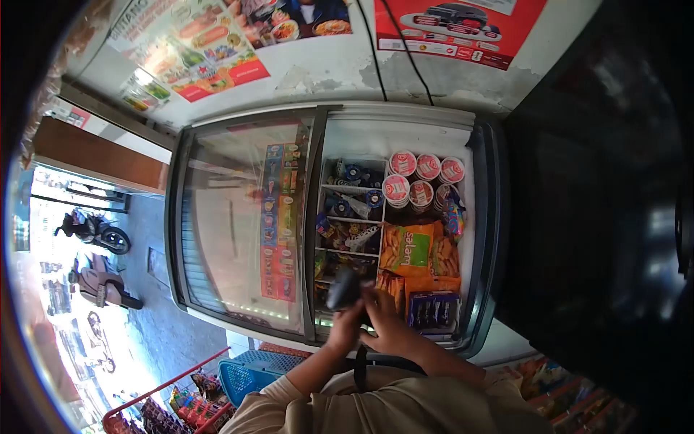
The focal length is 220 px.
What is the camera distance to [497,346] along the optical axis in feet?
3.383

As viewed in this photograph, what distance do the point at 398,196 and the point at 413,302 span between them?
28.5 cm

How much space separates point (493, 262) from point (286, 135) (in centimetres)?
85.2

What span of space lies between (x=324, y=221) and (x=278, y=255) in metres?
0.184

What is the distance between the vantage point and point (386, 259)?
622mm

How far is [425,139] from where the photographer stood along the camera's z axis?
55.7cm

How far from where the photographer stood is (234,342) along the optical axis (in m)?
1.336

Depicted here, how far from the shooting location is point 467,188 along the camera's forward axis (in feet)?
1.794

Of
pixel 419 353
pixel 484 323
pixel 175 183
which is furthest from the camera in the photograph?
pixel 175 183

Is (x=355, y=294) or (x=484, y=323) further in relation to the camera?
(x=484, y=323)

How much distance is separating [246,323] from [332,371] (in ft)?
1.086

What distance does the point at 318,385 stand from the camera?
0.351 metres

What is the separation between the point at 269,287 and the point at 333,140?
17.64 inches

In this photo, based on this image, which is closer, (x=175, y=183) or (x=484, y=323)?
(x=484, y=323)

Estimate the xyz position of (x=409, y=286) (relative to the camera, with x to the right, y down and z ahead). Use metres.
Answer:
(0.156, 0.172, 0.582)

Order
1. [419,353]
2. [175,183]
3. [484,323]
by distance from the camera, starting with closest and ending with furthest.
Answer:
[419,353]
[484,323]
[175,183]

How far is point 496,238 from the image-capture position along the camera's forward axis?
458 mm

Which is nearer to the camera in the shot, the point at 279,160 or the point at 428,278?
the point at 279,160

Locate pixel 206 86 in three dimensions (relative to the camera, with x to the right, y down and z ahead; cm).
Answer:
(-38.9, -36.4, 41.2)

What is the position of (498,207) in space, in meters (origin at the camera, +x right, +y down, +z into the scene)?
(0.353, -0.038, 0.456)

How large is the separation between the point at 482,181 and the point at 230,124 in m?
0.806

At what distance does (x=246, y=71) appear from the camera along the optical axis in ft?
1.281

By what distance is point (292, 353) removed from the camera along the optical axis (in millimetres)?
818
